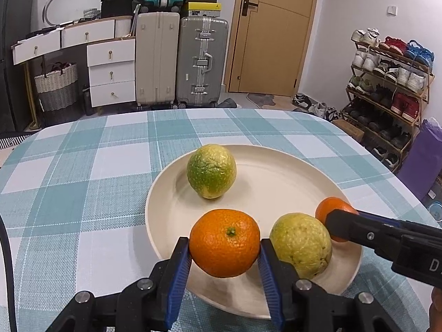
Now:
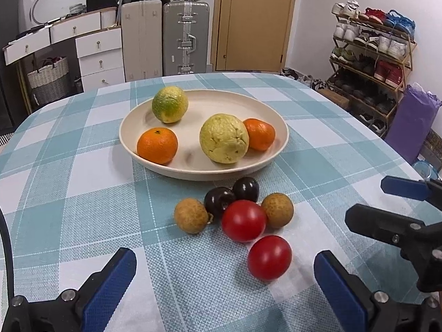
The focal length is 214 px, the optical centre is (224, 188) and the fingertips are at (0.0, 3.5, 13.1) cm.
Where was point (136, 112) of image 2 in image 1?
[165, 176]
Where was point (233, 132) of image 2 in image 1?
[319, 253]
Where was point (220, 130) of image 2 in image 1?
[304, 248]
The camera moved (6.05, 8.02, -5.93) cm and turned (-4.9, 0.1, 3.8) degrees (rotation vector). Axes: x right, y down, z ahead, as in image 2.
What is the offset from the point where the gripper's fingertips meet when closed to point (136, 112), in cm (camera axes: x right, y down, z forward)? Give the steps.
Same point in image 1: (165, 176)
Lens distortion: too large to triangulate
Depth: about 26.1 cm
Right of the camera: about -12.0 cm
Down from the camera: about -10.3 cm
Offset = (right, down, depth) - fingertips = (-12.0, -10.3, 26.1) - (0.0, 3.5, 13.1) = (-12.0, -13.8, 13.0) cm
Between the fingers? no
